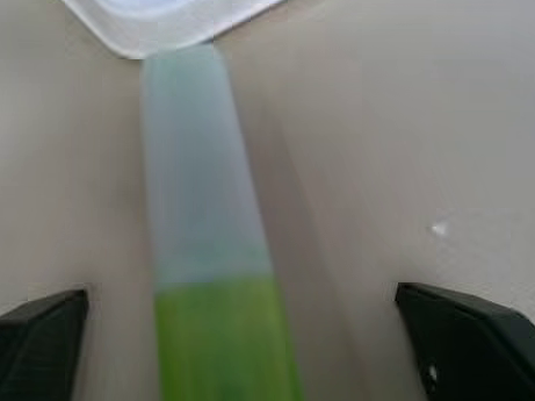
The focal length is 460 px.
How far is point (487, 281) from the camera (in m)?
0.105
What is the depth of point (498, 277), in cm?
10.5
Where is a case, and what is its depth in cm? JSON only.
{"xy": [180, 14], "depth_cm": 13.1}
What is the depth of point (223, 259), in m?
0.094
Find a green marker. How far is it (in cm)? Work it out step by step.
Location: (210, 287)
Endpoints: (154, 273), (268, 251)
Size in the image = √((268 - 154)² + (273 - 251)²) = 116 px
Real size ≈ 2.5 cm
Depth = focal length · real size / size in the image = 460 · 2.5 / 116 = 9.9 cm
